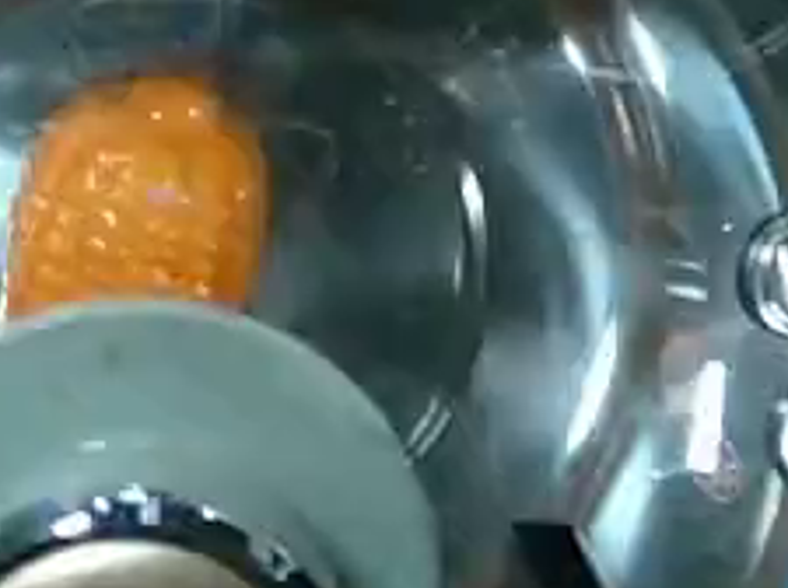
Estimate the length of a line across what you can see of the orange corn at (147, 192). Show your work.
Real size ~ 3.8 cm
Edges: (19, 201), (264, 185)
Size in pixels = sqrt((264 - 19)**2 + (201 - 185)**2) = 246 px
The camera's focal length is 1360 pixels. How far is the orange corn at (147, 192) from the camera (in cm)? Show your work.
Distance from the camera = focal length * real size / size in pixels = 1360 * 3.8 / 246 = 21.0 cm
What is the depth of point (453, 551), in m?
0.20
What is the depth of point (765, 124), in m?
0.19
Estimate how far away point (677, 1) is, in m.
0.19
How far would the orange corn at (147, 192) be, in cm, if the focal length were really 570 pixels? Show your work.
Distance from the camera = focal length * real size / size in pixels = 570 * 3.8 / 246 = 8.8 cm
